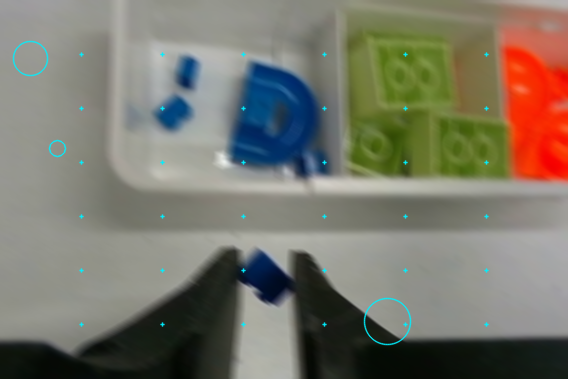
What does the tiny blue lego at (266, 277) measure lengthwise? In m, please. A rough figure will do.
0.02 m
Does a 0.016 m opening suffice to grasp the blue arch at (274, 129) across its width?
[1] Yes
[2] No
[2]
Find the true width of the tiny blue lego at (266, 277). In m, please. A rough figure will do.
0.01 m
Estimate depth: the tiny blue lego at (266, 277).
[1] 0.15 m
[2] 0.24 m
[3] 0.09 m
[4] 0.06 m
[1]
